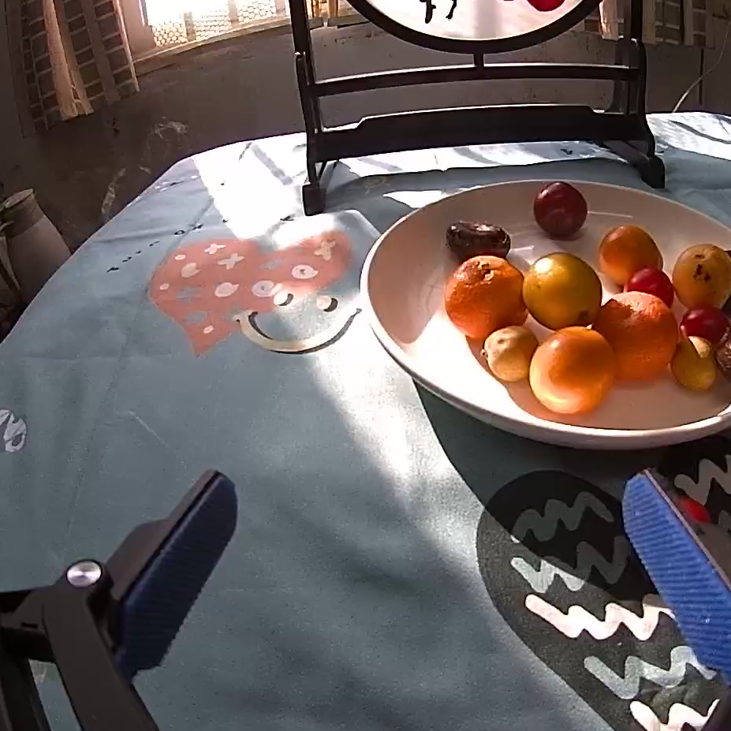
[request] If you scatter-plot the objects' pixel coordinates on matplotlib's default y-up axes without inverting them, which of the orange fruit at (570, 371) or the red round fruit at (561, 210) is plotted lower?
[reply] the red round fruit
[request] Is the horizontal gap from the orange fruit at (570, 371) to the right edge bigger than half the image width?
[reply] no
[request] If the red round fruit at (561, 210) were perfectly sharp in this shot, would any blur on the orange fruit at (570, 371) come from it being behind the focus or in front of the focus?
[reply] in front of the focus
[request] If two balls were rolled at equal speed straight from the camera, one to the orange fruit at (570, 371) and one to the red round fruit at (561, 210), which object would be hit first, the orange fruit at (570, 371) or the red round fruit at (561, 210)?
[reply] the orange fruit
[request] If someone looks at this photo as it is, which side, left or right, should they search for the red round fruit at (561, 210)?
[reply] right
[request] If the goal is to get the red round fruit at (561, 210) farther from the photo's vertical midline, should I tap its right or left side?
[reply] left
